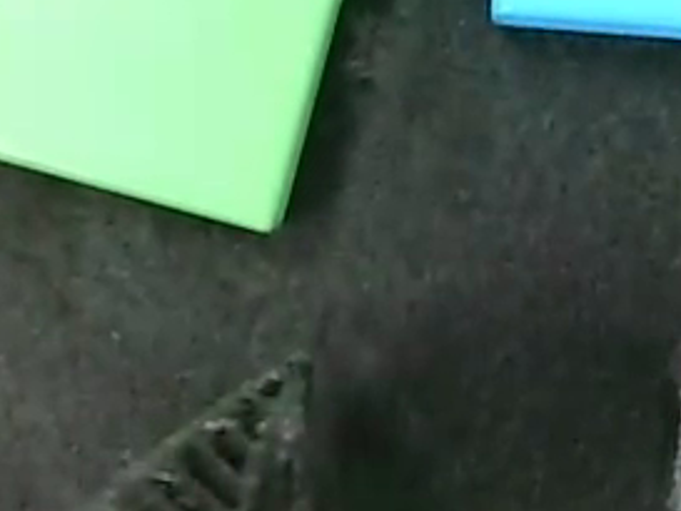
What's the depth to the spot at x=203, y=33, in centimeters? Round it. I'd estimate 12 centimeters.
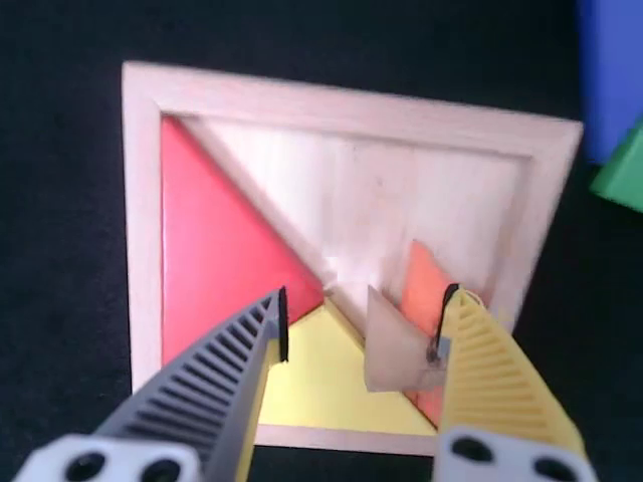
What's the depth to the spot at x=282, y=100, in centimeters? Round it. I'd estimate 12 centimeters.
